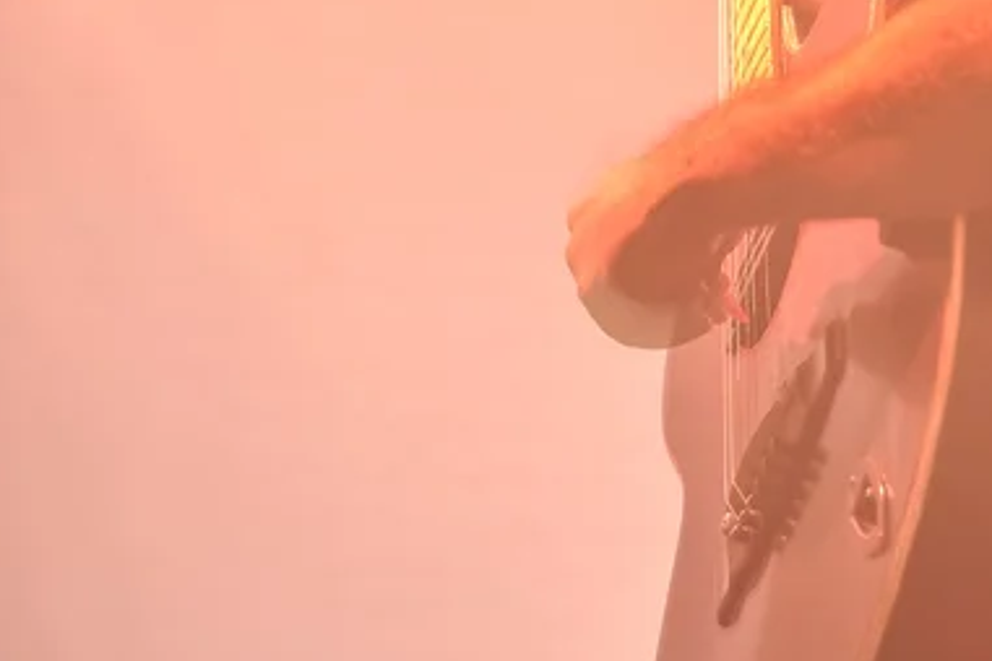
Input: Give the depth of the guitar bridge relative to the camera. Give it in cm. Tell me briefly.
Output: Somewhere near 122 centimetres.
